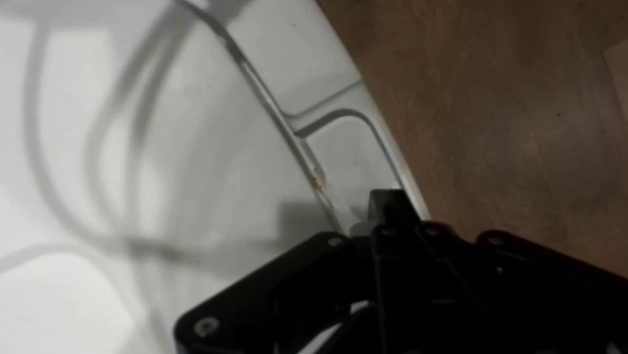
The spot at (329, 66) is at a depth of 18 centimetres.
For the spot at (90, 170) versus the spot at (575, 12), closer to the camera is the spot at (90, 170).
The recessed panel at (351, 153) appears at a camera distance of 18 centimetres.
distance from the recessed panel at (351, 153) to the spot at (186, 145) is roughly 8 centimetres
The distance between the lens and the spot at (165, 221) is 18 centimetres.
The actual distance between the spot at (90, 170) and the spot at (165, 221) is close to 4 centimetres.
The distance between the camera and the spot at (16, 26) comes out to 16 centimetres.
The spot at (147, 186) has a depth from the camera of 18 centimetres.
